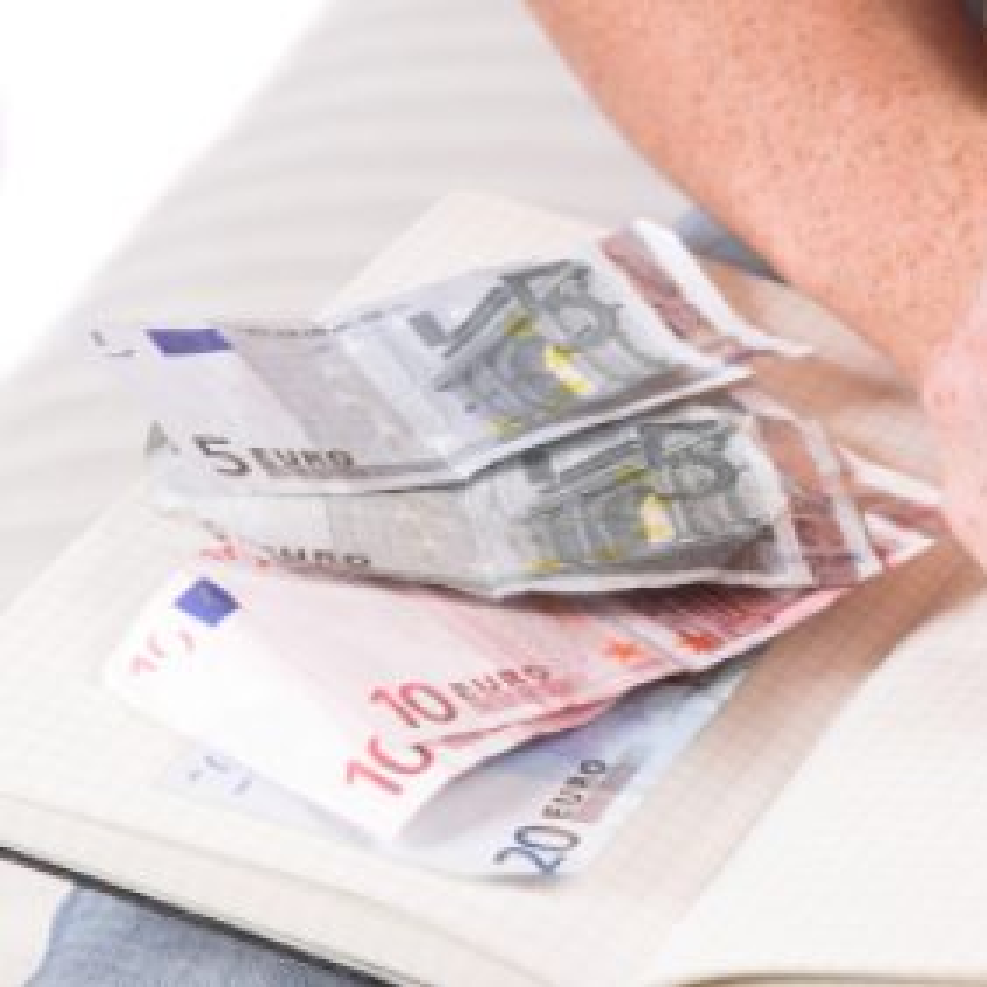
I'd like the distance from the camera to the spot at pixel (733, 57). Write numbers in words.
Seventy-two centimetres
quick q: the stack of euro banknotes at (481, 547) under 110 centimetres from the cam? True or false?
True
how far is the stack of euro banknotes at (481, 547) from the spot at pixel (911, 201) in real life
Write numbers in words.
Nine centimetres
Tell me the distance from the camera to the spot at pixel (810, 229). Write numbers in words.
Sixty-nine centimetres
What's the camera depth reading for the spot at pixel (911, 201)? Write numbers in words.
Sixty-seven centimetres
How far away from the viewer does the spot at pixel (246, 624) sit? Write numbers in words.
Sixty-three centimetres
Please estimate how far the spot at pixel (810, 229) lies from the spot at pixel (733, 57). Write numbers in words.
Four centimetres
